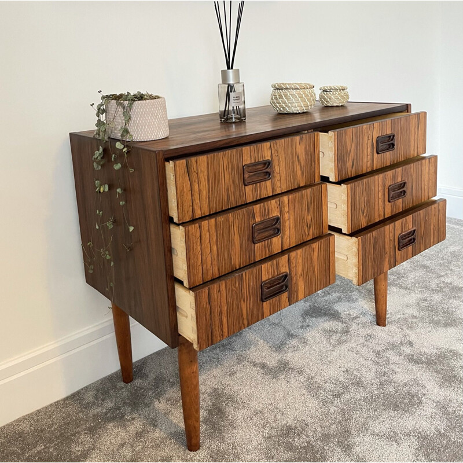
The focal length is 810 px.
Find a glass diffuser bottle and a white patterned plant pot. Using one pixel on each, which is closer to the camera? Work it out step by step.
Glass diffuser bottle: at (231, 97), depth ≈ 222.6 cm
White patterned plant pot: at (140, 120), depth ≈ 195.5 cm
Depths: 195.5 < 222.6
Closer to the camera: white patterned plant pot
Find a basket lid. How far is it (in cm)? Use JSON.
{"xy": [292, 85], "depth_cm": 233.6}
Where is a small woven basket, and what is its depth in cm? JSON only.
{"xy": [292, 97], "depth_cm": 232.1}
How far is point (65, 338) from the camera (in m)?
2.352
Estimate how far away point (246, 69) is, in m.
2.658
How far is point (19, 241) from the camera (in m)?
2.200
